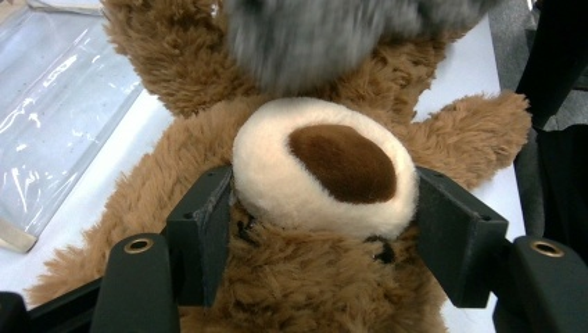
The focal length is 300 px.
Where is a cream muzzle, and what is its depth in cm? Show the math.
Location: (326, 167)
Edges: (233, 153), (415, 179)
Apparent size = sqrt((415 - 233)^2 + (179 - 153)^2) = 184 px
Actual size ≈ 5.7 cm
Depth = focal length * actual size / apparent size = 300 * 5.7 / 184 = 9.3 cm
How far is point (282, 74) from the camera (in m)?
0.108
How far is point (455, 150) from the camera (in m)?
0.157
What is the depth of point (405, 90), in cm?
14.6
